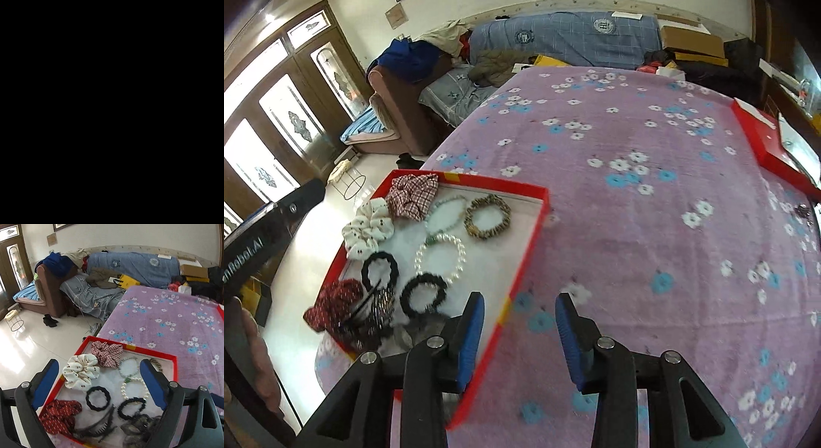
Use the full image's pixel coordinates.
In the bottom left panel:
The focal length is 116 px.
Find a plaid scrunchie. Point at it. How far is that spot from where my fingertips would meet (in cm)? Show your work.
Where the fingertips would meet: pixel (99, 359), depth: about 13.1 cm
Plaid scrunchie: pixel (107, 352), depth: about 28.3 cm
Forward = object depth - fingertip depth = 28.3 - 13.1 = 15.2 cm
Right of the fingertips: about 1.8 cm
Down from the fingertips: about 2.4 cm
Total distance = sqrt(forward^2 + right^2 + down^2) = sqrt(15.2^2 + 1.8^2 + 2.4^2) = 15.5 cm
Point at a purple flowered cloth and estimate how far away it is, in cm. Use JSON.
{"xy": [176, 319], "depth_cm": 40.5}
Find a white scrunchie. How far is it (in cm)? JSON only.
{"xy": [81, 373], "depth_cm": 24.8}
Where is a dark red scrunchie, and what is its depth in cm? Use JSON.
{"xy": [59, 415], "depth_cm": 16.4}
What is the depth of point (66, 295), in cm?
166.4
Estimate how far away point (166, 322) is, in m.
0.40
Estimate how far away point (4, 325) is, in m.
2.07
